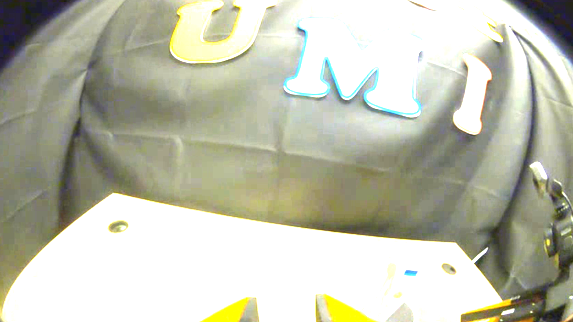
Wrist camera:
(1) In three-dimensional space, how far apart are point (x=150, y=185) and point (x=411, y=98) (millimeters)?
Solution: About 936 mm.
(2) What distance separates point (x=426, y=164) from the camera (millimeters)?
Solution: About 629 mm.
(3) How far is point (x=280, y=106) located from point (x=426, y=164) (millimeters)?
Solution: About 510 mm.
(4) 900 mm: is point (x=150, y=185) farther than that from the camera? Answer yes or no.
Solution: No.
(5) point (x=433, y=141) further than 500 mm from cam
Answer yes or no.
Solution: Yes.
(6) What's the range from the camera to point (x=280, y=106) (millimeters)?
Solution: About 654 mm.
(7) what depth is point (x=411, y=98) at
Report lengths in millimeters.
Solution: About 599 mm.
